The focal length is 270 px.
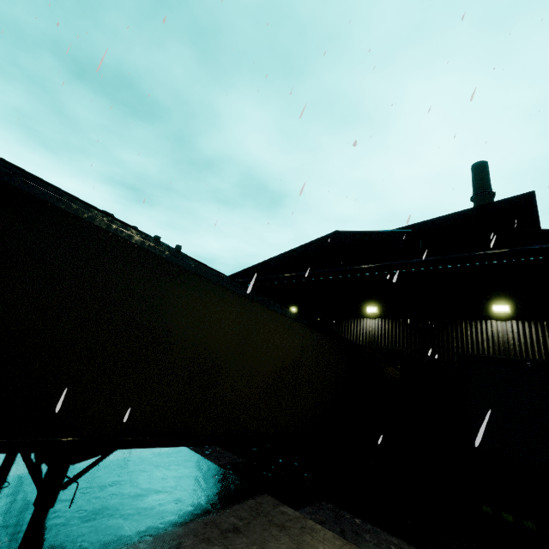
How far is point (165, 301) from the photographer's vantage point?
14.0 feet

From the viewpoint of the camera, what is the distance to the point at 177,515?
431 cm

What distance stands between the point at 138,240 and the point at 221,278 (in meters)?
1.62

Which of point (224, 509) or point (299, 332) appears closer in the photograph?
point (224, 509)

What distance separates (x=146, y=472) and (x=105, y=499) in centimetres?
118

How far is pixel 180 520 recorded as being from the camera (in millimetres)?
4191

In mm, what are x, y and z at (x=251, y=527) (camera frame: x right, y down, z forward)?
(-354, 3929, 4270)

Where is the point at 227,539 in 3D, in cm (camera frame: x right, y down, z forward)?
(-67, 378, 392)

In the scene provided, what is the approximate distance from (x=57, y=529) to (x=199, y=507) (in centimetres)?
195

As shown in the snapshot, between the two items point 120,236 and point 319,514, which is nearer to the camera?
point 120,236

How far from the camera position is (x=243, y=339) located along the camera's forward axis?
5391mm

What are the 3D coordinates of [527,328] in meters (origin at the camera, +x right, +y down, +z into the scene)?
(9.18, 1.98, 9.98)

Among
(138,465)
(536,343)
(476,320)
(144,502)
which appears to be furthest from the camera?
(476,320)

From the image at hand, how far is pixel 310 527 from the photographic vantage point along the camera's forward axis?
14.7 feet

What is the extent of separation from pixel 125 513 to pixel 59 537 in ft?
2.83

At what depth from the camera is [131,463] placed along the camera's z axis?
5.85 m

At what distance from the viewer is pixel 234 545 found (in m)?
3.80

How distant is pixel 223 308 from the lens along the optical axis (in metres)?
5.09

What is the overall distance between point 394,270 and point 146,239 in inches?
248

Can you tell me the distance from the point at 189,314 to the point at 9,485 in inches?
157

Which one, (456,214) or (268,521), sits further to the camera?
(456,214)

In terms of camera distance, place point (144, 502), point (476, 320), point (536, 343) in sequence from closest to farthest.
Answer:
point (144, 502) < point (536, 343) < point (476, 320)

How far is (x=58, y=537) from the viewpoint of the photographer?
11.5 ft
